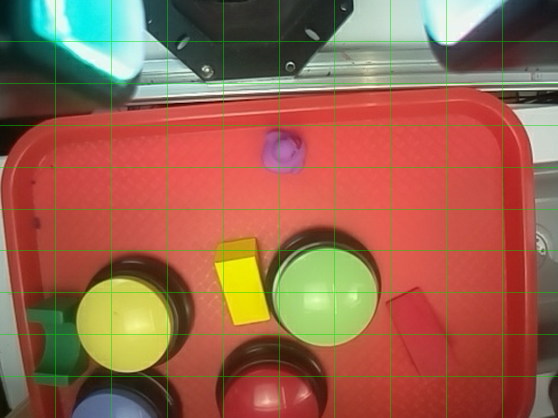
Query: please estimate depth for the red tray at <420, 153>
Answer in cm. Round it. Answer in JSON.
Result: {"estimate_cm": 28}
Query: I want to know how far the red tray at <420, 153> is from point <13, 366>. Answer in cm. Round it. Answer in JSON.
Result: {"estimate_cm": 38}
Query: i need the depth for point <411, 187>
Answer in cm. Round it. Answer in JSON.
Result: {"estimate_cm": 29}
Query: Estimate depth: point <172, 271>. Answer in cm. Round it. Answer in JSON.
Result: {"estimate_cm": 30}
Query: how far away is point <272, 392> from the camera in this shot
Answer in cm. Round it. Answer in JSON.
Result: {"estimate_cm": 27}
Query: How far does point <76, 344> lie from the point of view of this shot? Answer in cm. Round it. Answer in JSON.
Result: {"estimate_cm": 29}
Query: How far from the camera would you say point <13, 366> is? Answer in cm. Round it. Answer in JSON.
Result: {"estimate_cm": 31}
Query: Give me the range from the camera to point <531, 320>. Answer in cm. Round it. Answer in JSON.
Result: {"estimate_cm": 28}
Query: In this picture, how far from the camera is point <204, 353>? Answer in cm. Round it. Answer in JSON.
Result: {"estimate_cm": 30}
